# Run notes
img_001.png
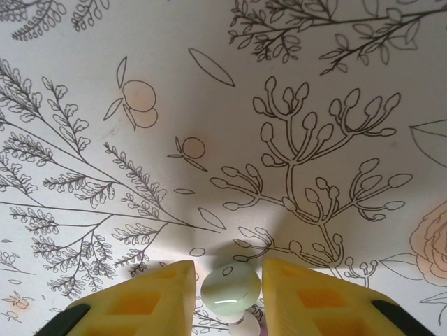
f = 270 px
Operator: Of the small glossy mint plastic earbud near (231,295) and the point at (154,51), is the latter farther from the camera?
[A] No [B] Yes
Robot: A
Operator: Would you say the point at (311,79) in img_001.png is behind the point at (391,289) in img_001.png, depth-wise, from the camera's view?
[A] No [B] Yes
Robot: A
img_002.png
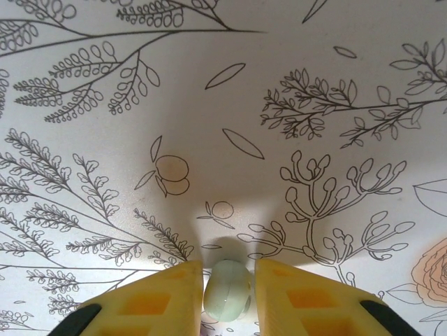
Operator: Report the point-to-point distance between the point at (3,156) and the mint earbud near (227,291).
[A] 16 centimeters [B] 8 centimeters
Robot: B
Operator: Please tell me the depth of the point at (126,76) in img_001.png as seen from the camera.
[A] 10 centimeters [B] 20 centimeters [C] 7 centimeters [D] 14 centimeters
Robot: C
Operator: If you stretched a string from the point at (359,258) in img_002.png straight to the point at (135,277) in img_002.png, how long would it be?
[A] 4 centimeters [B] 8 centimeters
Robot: B
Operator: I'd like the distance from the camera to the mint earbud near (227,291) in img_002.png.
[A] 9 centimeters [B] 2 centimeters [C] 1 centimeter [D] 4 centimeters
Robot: A
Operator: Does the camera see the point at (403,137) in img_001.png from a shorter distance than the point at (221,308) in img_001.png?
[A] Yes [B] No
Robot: A
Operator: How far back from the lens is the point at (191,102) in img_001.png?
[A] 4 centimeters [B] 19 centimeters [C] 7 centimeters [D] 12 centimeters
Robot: C
